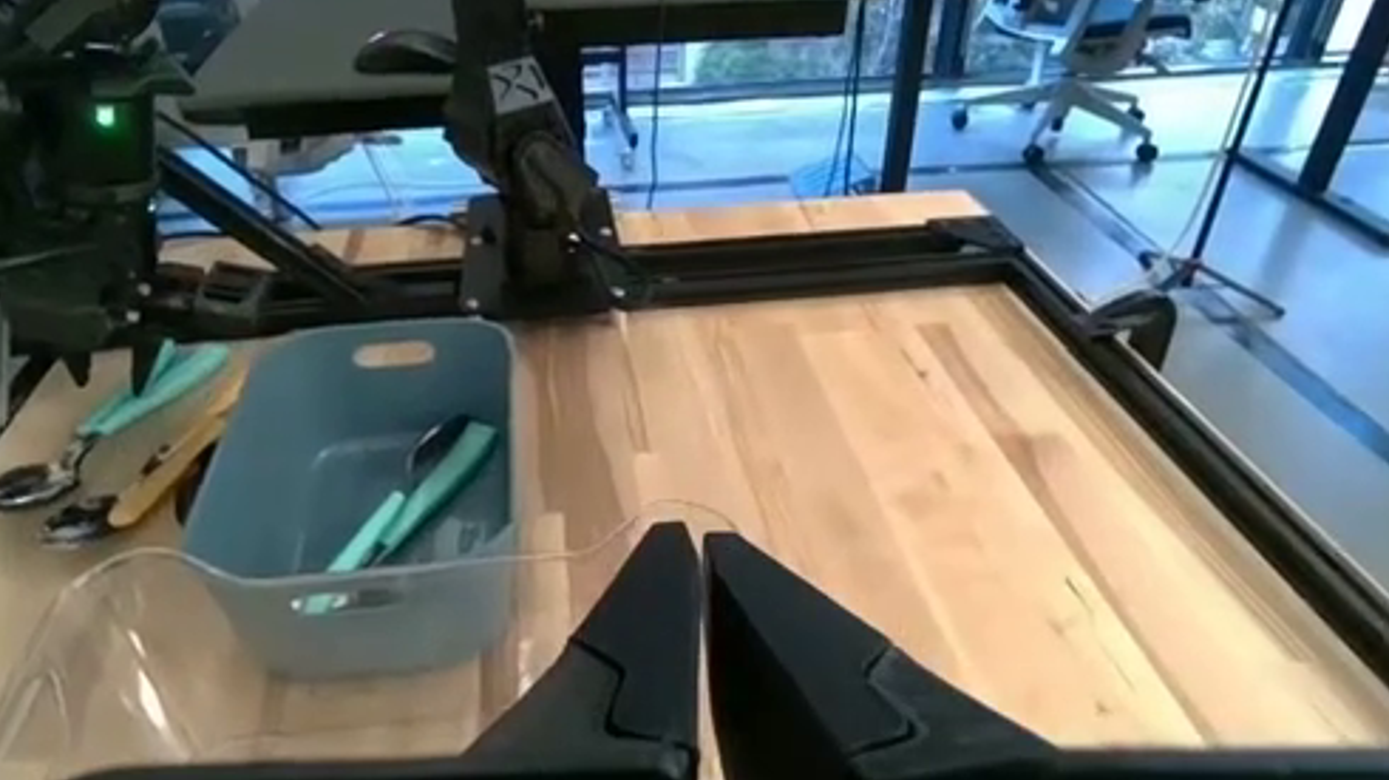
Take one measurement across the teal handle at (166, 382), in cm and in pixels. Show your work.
Real span ≈ 11.3 cm
Endpoints: (88, 432), (225, 346)
Span in the image = √((225 - 88)² + (432 - 346)²) = 162 px
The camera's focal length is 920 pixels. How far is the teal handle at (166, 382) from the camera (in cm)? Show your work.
Depth = focal length · real span / span in the image = 920 · 11.3 / 162 = 64.2 cm
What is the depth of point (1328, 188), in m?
2.928
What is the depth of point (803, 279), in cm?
71.8
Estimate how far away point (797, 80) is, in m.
3.523
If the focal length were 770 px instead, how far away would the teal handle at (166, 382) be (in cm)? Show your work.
Depth = focal length · real span / span in the image = 770 · 11.3 / 162 = 53.7 cm
